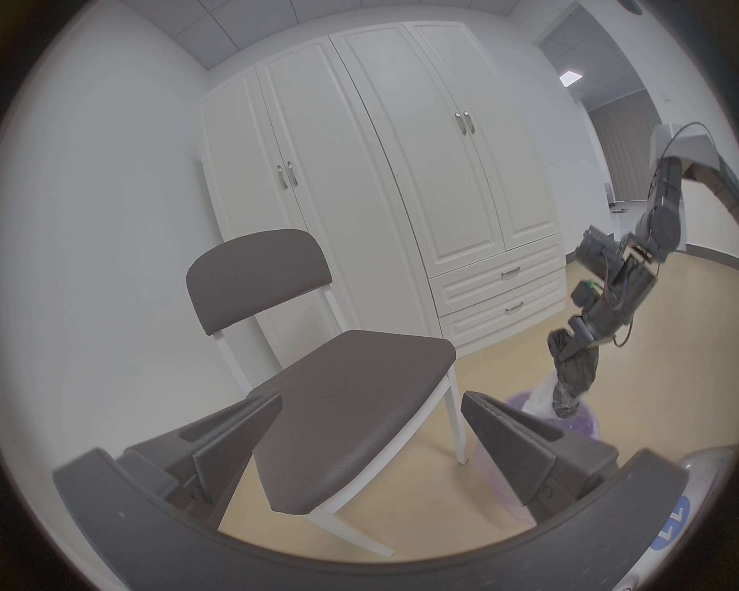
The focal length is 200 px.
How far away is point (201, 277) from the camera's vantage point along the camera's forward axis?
38.8 cm

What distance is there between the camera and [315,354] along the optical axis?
50.6 centimetres

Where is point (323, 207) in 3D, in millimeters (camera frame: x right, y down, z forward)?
(-182, -355, 747)

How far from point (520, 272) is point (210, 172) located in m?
1.545

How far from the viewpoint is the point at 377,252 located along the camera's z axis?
2.607ft

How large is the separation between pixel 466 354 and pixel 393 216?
2.476ft

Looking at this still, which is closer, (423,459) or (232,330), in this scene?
(423,459)

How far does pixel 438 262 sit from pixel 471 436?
0.667m

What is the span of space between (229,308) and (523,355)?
111.4 cm

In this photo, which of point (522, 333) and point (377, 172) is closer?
point (377, 172)

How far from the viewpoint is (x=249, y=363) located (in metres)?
0.964

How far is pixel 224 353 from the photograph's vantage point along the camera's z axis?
420 mm

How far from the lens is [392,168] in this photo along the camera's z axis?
27.91 inches

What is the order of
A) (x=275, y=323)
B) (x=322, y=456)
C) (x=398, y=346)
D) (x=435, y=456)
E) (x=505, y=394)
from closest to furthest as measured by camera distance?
1. (x=322, y=456)
2. (x=398, y=346)
3. (x=435, y=456)
4. (x=505, y=394)
5. (x=275, y=323)

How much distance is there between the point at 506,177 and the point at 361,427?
1.059 metres

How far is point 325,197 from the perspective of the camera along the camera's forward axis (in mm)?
736

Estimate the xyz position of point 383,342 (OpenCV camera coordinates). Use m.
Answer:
(0.033, 0.106, 0.454)

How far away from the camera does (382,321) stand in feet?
2.851

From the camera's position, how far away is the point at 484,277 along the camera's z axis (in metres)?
0.813

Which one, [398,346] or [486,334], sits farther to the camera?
[486,334]

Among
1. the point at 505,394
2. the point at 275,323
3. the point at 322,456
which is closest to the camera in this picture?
the point at 322,456

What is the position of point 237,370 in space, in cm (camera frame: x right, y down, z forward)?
(-33.1, 18.7, 42.7)

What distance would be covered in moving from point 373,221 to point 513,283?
710mm
